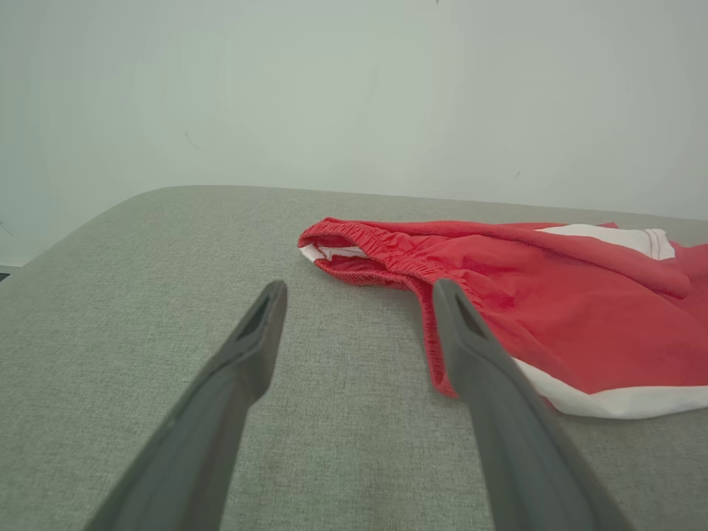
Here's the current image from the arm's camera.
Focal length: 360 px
**Question:** Point to the red shorts.
**Answer:** x=546, y=295

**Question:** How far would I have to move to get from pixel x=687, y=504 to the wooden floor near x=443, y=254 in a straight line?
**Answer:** Wooden floor not visible.

